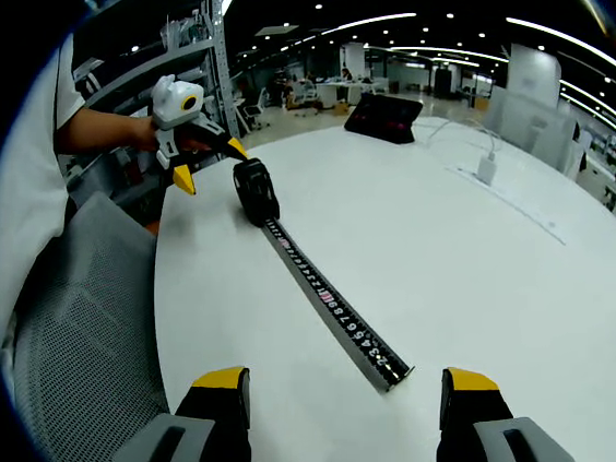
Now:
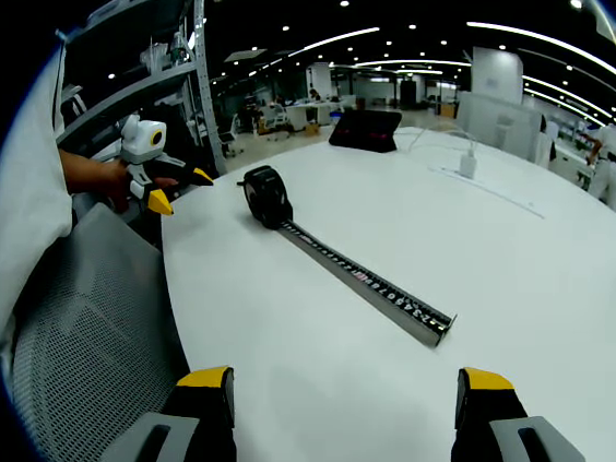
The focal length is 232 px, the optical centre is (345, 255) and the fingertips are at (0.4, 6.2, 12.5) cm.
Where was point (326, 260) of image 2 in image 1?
[297, 271]
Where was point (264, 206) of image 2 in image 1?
[250, 202]
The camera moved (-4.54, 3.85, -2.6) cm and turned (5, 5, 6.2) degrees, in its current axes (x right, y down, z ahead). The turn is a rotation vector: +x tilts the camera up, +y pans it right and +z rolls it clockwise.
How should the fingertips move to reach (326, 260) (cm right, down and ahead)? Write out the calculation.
Same point in image 1: (297, 271)
Lens distortion: small
With the camera's turn undone = (297, 271) rotated by (-5, -5, -6.2) degrees = (278, 298)
Disparity in x = 278 - 326 = -48 px
Pixels from centre = 278 - 345 = -67 px
Depth = (focal length · move right - pixels from centre · move ahead) / disparity = (232 · (-4.54) - (-67) · (-2.6)) / (-48) = (-1053.28 - 174.2) / (-48) = -1227.48 / (-48) = 25.6 cm
Right of the camera = (x - centre x) · depth / focal length = (326 - 345) · 25.6 / 232 = -2.1 cm
Down from the camera = (y - centre y) · depth / focal length = (260 - 255) · 25.6 / 232 = 0.6 cm
Offset = (right, down, depth) - fingertips = (-2.1, 0.6, 25.6) - (0.4, 6.2, 12.5) = (-2.5, -5.6, 13.1) cm
Between the fingers? no
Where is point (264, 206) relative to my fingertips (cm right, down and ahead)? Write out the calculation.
Same point in image 1: (250, 202)
Lens distortion: too large to triangulate
Estimated depth ≈ 31.2 cm
Right of the camera ≈ -11.6 cm
Down from the camera ≈ -7.0 cm
Offset = (right, down, depth) - fingertips = (-11.6, -7.0, 31.2) - (0.4, 6.2, 12.5) = (-12.0, -13.2, 18.7) cm
Between the fingers? no
